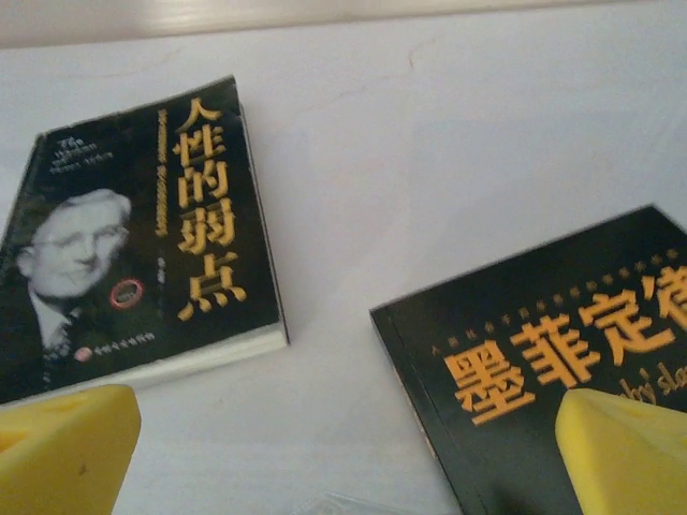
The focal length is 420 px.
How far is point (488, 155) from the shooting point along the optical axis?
0.26 metres

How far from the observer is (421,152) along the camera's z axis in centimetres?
26.5

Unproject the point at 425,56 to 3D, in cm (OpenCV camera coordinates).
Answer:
(6.7, -16.1, 33.5)

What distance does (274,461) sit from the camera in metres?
0.16

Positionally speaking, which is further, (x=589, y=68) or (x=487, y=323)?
(x=589, y=68)

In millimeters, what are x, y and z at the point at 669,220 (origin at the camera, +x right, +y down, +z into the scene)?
(149, -17, 190)

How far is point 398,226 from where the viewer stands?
0.23 meters

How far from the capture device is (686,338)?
0.16 metres

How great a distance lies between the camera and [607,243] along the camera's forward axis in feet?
0.62

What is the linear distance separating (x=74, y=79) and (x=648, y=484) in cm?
45.8

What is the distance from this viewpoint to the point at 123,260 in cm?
21.4

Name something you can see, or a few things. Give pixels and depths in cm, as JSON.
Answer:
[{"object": "black orange-lettered paperback book", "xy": [537, 366], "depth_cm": 16.2}]

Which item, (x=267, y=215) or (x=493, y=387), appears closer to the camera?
(x=493, y=387)

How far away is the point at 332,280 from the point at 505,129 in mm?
157

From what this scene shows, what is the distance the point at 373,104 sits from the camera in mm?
302

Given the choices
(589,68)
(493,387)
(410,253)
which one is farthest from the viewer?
(589,68)

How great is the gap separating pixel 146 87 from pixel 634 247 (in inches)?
14.25
